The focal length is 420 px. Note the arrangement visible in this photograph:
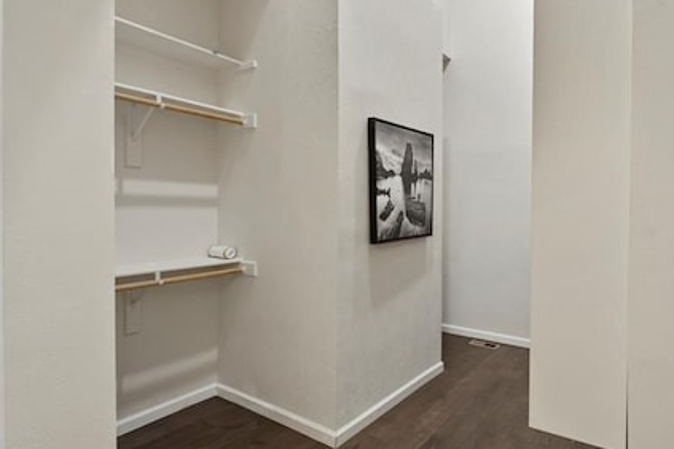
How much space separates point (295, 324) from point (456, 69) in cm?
293

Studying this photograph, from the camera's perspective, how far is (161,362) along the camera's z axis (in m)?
2.66

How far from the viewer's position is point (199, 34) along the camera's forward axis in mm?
2757

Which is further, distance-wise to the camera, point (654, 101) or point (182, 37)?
point (182, 37)

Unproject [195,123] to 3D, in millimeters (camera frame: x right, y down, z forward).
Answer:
(-867, -643, 2741)

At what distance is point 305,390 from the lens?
7.91ft

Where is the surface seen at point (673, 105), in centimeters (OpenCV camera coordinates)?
(91, -32, 101)

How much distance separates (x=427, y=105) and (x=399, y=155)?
22.7 inches

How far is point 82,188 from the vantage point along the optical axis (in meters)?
1.38

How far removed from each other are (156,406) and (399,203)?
186cm

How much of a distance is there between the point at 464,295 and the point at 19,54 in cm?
366

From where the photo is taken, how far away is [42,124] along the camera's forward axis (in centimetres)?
128

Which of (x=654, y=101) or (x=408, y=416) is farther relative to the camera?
(x=408, y=416)

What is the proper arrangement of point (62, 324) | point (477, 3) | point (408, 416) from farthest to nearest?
1. point (477, 3)
2. point (408, 416)
3. point (62, 324)

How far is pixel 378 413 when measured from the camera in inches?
98.9

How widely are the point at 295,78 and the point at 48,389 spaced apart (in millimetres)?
1763

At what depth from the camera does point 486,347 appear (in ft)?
11.9

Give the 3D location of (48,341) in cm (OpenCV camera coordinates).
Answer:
(-81, 33, 133)

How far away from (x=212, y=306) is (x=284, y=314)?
0.64 m

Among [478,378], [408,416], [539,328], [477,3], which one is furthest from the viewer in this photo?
[477,3]

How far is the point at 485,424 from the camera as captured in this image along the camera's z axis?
238 cm

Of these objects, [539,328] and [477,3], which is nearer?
[539,328]

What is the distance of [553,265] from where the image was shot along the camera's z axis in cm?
161
